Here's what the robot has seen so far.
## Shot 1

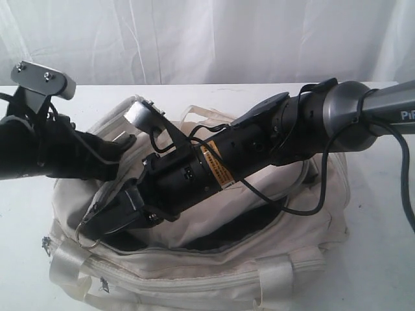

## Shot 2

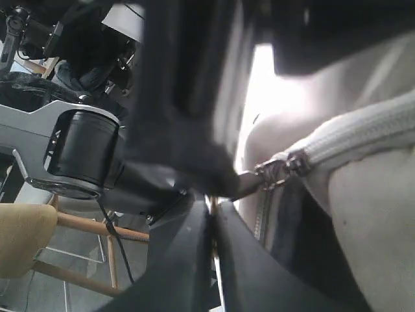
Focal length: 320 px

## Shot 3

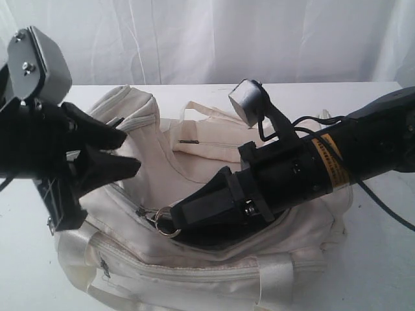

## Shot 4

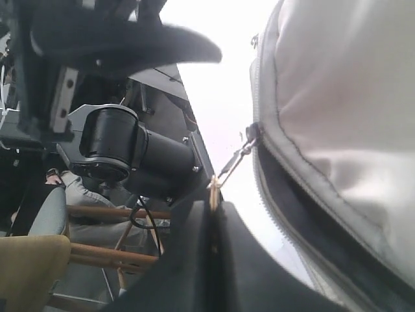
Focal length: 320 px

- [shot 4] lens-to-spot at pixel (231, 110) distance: 47.6 centimeters.
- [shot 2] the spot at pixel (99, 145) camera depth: 34.7 centimeters.
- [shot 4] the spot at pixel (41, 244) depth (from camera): 101.1 centimeters.
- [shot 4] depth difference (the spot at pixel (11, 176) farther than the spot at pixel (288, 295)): 165.7 centimeters.
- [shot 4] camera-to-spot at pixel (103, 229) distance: 158.9 centimeters.
